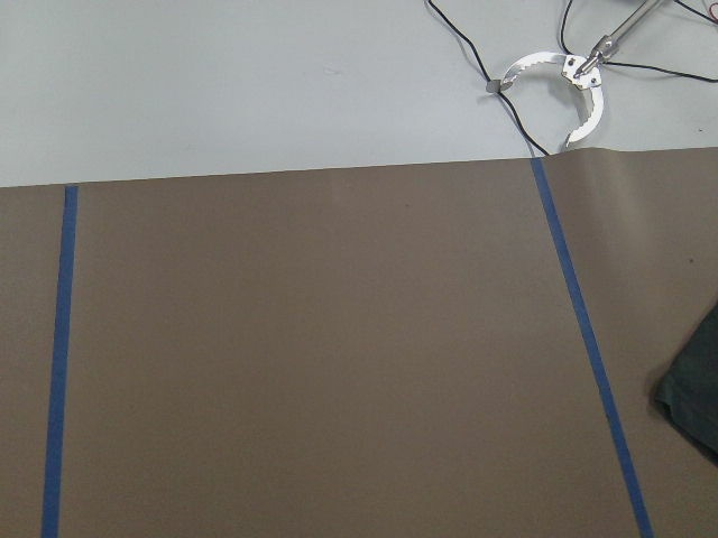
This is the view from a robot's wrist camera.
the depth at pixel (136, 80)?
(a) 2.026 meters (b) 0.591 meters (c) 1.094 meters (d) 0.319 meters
b
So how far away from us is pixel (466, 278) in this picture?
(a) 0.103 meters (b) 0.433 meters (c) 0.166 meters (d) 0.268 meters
b
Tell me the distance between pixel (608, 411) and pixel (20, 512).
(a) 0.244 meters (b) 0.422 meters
b
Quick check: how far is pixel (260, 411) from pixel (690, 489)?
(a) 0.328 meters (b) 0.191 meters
a
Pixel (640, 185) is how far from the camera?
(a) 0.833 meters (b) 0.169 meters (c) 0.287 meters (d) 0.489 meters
d
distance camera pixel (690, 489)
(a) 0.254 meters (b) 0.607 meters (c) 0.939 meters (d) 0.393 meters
d
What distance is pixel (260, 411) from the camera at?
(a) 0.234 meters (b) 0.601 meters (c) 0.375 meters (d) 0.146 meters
c
